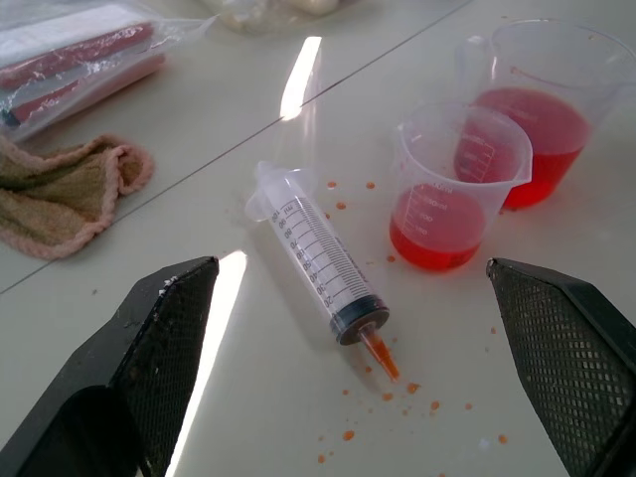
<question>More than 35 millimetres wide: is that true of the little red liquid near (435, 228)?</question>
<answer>yes</answer>
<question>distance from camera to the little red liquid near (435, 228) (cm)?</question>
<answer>approx. 24.6 centimetres</answer>
